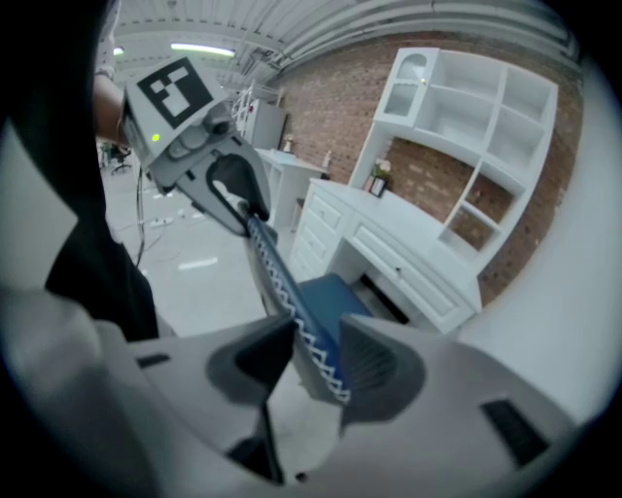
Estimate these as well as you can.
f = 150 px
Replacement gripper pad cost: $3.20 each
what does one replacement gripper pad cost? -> One replacement gripper pad costs $3.20.
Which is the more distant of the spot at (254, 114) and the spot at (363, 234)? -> spot at (254, 114)
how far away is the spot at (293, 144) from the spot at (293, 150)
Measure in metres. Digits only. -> 0.10
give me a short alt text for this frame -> Two grippers holding dark fabric near white furniture
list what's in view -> Two grippers, a black and white square marker, dark fabric with white zigzag stitching, a white desk with drawers and shelves, a small plant, a brick wall and ceiling lights.
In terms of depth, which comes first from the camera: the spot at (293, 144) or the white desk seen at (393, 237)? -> white desk seen at (393, 237)
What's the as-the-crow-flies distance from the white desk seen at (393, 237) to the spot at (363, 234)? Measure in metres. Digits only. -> 0.13
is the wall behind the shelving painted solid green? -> No, it's a reddish-brown brick wall.
